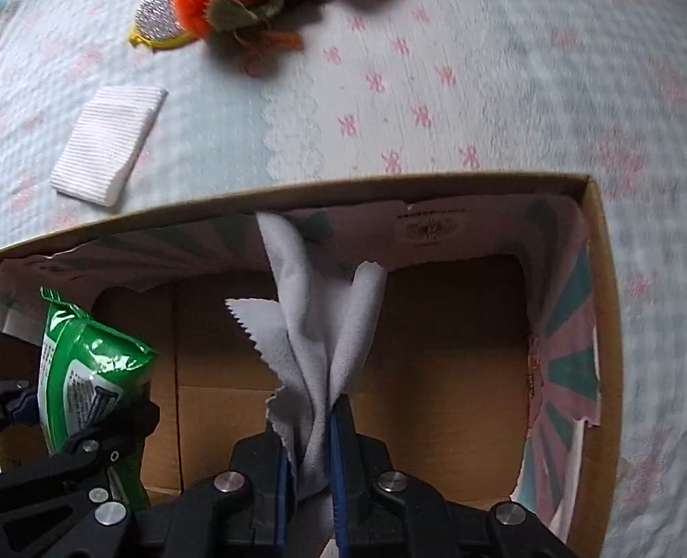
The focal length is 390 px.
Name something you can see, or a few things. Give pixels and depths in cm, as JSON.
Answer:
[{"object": "grey cloth", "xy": [318, 322], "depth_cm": 12.9}, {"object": "open cardboard box", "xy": [599, 322], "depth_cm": 10.6}, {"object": "bed", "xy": [492, 90], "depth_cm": 21.6}]

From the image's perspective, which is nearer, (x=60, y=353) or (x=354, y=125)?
(x=60, y=353)

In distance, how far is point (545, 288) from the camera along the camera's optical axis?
161 millimetres

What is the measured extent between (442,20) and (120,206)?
0.28 metres

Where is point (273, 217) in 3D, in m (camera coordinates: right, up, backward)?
(-0.025, 0.023, -0.137)

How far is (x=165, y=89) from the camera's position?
267 mm

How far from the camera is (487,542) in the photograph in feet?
0.20

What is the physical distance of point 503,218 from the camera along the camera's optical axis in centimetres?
14.4

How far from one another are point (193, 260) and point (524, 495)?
21.7 cm

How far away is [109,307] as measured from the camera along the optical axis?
0.796 ft

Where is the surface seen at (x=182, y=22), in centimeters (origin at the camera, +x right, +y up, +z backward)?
(-11.4, 19.9, -22.5)

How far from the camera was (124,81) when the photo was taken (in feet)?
0.91

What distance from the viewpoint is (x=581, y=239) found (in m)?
0.12

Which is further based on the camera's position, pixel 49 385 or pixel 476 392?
pixel 476 392

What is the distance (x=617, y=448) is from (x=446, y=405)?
0.11 m

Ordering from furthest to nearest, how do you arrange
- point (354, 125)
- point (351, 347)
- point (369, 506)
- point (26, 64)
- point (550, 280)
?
point (26, 64), point (354, 125), point (550, 280), point (351, 347), point (369, 506)

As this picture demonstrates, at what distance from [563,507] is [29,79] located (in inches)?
24.83

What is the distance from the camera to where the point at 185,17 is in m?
0.22
